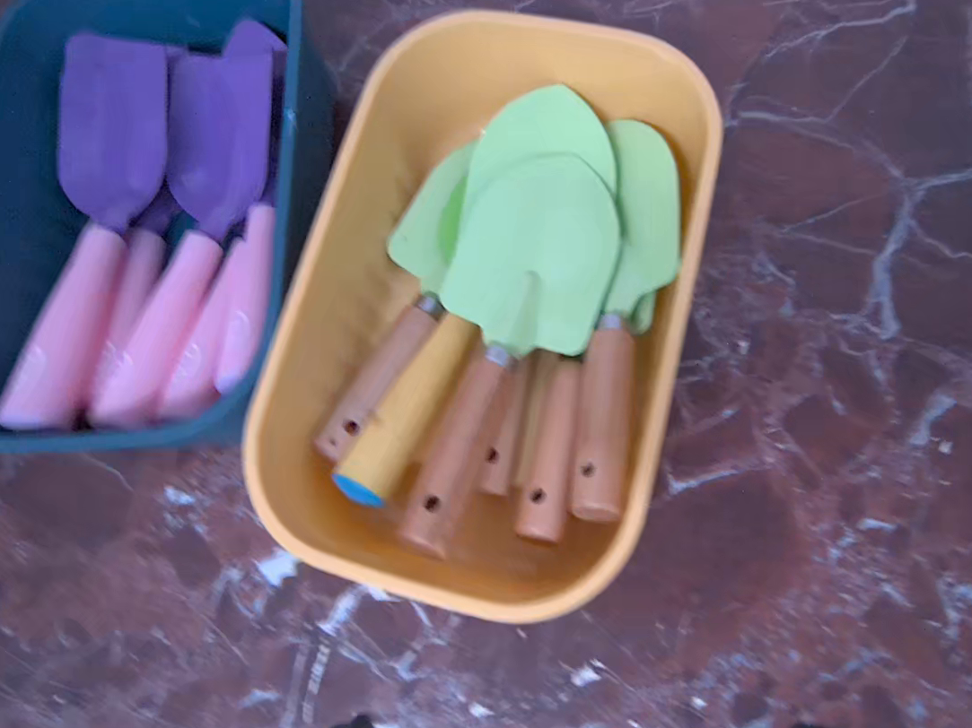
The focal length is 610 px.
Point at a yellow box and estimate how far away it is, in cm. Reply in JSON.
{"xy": [471, 58], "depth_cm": 30.3}
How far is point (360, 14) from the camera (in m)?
0.376
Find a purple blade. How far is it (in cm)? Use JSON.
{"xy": [112, 134], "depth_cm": 33.5}
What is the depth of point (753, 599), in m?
0.278
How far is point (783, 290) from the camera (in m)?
0.313
